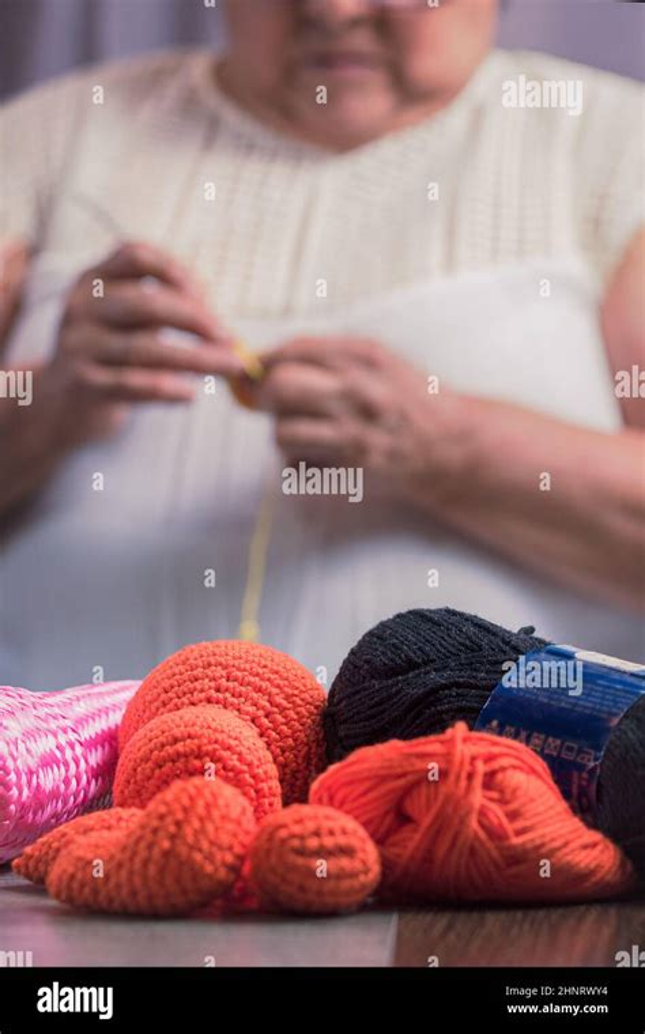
1 inch: is the red crocheted piece at pixel [158, 853] wider than that? (yes/no) yes
Can you tell how far the orange yarn ball at pixel [471, 821] is from the camera? Give it in inches. A rough figure will do. Write numbers in words. thirty inches
Which object is physically larger, the red crocheted piece at pixel [158, 853] or the orange yarn ball at pixel [471, 821]? the orange yarn ball
Work out how far the red crocheted piece at pixel [158, 853] is from the camera's viewpoint. Give it in inches. A rough figure will do. Write numbers in words. thirty inches
